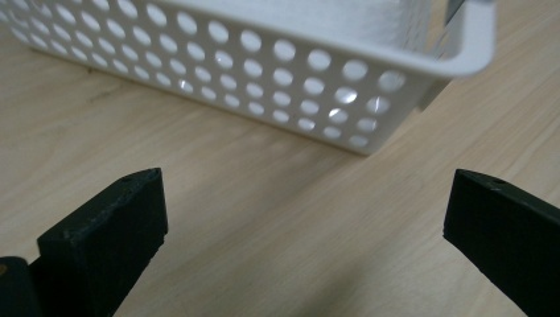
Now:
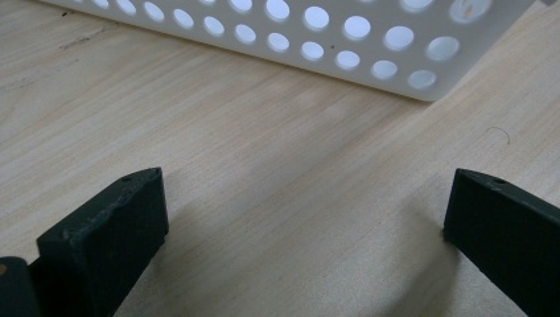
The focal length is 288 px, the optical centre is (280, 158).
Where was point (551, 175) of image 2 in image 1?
hidden
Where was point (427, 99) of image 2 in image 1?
[366, 152]
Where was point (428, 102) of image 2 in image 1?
[367, 154]
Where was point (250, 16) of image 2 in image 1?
[235, 91]
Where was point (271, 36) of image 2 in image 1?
[251, 104]
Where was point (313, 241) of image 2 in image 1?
[275, 257]
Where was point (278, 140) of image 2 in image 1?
[253, 181]
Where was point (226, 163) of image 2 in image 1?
[214, 198]
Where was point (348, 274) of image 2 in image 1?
[298, 281]
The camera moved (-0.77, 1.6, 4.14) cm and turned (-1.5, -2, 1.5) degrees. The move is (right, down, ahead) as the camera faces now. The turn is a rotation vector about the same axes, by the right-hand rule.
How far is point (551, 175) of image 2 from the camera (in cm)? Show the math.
Match in image 1: hidden, so can't triangulate
Depth ≈ 11.0 cm
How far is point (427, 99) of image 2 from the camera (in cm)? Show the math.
Match in image 1: (366, 152)
Lens distortion: small
With the camera's turn undone = (366, 152) rotated by (1.5, 2, -1.5) degrees = (377, 142)
Disparity in x = 377 − 427 = -50 px
Pixels from centre = 377 − 280 = 97 px
Depth = (focal length × move right − pixels from centre × move ahead) / disparity = (288 × (-0.77) − 97 × 4.14) / (-50) = (-221.76 − 401.58) / (-50) = -623.34 / (-50) = 12.5 cm
